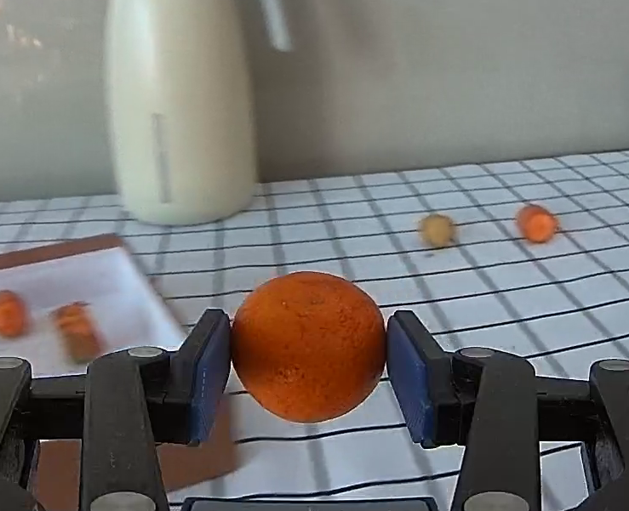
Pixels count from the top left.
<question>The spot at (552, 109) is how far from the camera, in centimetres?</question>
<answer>70.6cm</answer>
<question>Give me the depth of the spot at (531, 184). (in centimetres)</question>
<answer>61.3cm</answer>
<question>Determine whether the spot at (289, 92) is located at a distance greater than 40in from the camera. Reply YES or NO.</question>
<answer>NO</answer>
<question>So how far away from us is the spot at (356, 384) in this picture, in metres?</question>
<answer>0.140m</answer>
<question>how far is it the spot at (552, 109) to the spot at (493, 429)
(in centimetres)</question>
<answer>70.3cm</answer>
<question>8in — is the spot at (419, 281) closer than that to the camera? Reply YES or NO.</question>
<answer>NO</answer>
